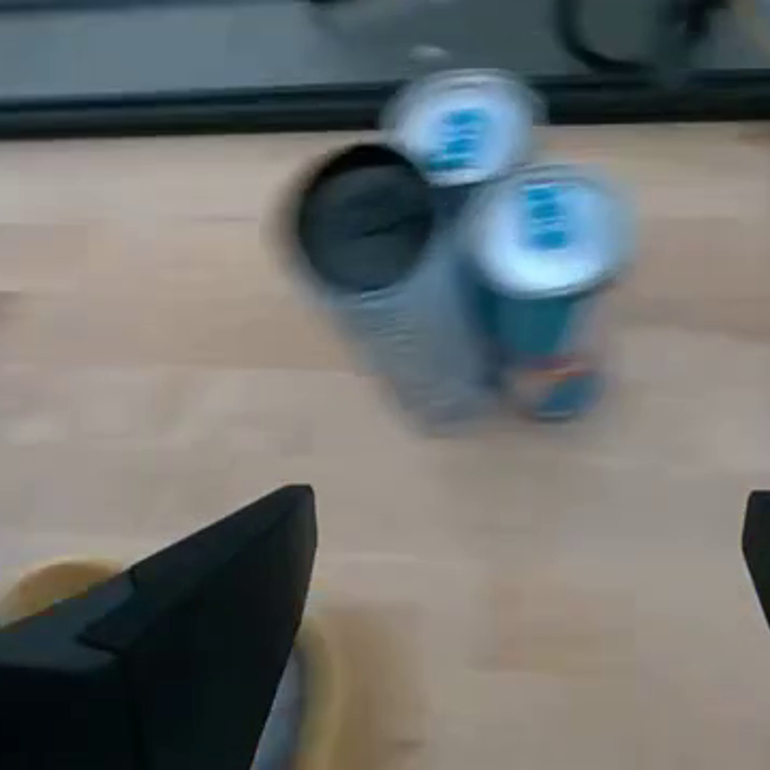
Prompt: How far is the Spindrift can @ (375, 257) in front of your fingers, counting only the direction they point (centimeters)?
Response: 12.4cm.

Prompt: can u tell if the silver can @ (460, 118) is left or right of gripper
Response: Left.

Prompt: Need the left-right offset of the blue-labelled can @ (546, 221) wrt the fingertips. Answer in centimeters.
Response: 1.7cm right.

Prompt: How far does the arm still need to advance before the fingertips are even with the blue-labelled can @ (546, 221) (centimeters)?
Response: 14.5cm.

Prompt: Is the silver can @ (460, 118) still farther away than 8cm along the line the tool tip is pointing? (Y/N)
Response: Y.

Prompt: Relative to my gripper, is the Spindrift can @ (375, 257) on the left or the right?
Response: Left.

